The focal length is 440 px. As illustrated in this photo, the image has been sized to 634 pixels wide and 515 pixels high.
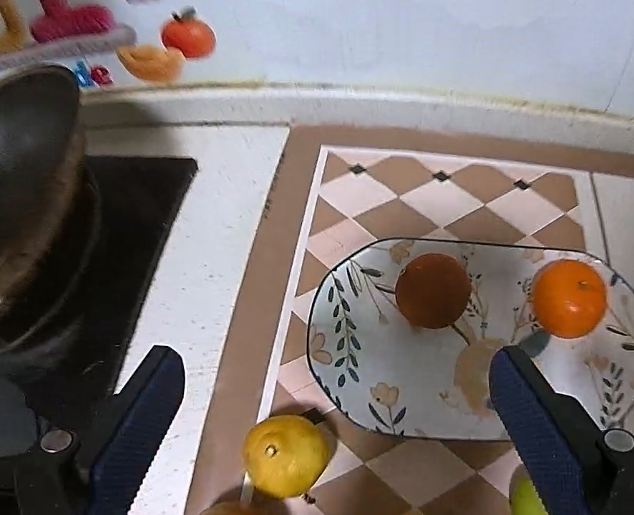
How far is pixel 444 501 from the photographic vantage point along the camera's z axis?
276mm

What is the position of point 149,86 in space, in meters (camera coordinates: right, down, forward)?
(-0.204, -0.202, 0.474)

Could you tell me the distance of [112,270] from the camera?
0.401 metres

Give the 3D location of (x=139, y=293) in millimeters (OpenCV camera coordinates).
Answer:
(-165, 35, 387)

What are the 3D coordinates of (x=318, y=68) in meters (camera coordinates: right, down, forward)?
(0.001, -0.192, 0.419)

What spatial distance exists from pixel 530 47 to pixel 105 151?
0.496 metres

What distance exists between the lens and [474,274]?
0.348 m

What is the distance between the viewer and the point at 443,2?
12.76 inches

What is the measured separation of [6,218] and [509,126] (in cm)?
54.7

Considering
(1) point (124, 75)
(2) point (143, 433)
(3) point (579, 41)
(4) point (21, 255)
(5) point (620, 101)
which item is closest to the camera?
(2) point (143, 433)

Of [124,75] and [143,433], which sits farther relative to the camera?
[124,75]

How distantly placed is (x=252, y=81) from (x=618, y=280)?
1.359 feet

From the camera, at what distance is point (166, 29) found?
15.59 inches

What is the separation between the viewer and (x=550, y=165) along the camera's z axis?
1.341 feet

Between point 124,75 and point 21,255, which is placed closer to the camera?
point 21,255

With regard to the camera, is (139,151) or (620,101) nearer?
(620,101)

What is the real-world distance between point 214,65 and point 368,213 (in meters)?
0.234

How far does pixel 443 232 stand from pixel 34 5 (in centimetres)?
51.8

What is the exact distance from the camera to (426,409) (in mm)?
302

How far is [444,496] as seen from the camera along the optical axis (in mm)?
277

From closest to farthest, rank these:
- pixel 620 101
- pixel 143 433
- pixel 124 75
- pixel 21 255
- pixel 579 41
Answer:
pixel 143 433 < pixel 21 255 < pixel 579 41 < pixel 620 101 < pixel 124 75

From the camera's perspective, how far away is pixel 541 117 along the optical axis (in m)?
0.397

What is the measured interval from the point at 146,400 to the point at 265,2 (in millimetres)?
377
